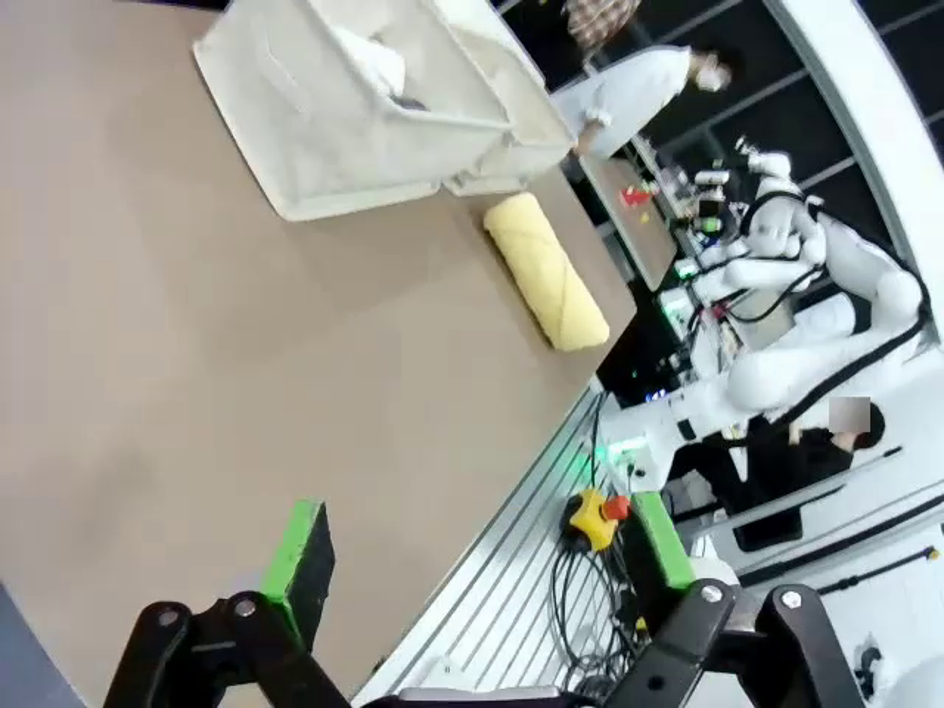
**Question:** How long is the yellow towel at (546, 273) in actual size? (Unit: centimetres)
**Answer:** Roughly 22.2 cm

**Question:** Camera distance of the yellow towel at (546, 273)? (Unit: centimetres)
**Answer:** Roughly 67.8 cm

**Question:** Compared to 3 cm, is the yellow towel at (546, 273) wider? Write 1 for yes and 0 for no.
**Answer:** 1

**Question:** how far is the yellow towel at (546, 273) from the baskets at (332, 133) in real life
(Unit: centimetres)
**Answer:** Roughly 37.0 cm

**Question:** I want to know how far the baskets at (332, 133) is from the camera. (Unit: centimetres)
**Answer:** Roughly 37.5 cm

